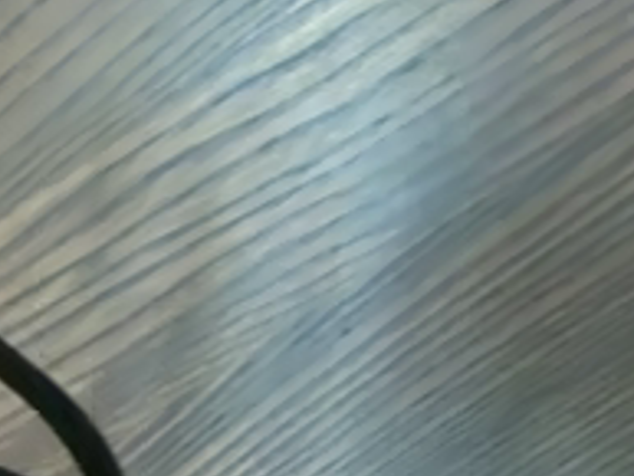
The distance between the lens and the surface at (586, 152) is 28.9 centimetres.
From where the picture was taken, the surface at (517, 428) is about 29.7 centimetres away.
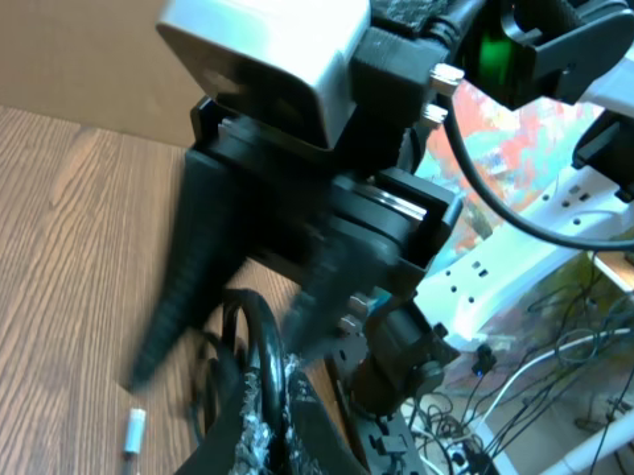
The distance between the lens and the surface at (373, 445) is 46.7 centimetres.
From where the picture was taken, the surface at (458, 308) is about 41.1 centimetres away.
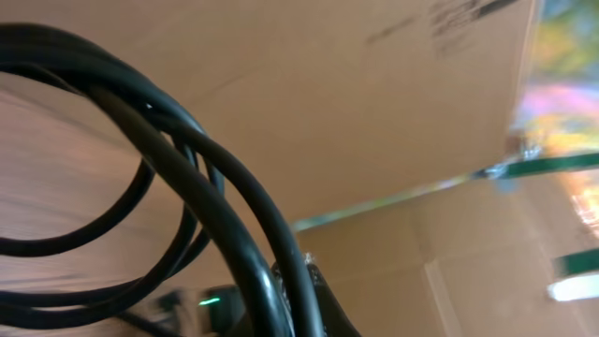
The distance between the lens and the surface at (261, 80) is 52.6 centimetres.
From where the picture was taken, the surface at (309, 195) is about 94.4 centimetres away.
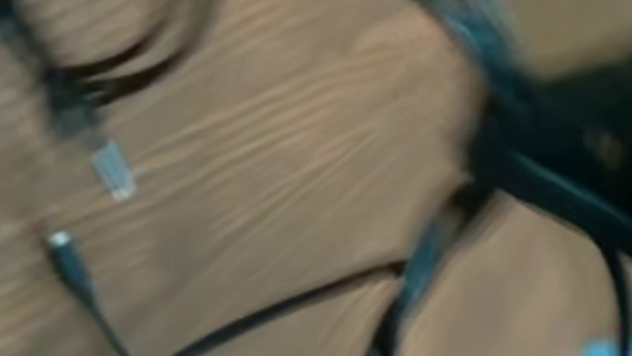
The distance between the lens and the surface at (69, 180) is 40.0 centimetres.
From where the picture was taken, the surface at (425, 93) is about 72.9 centimetres away.
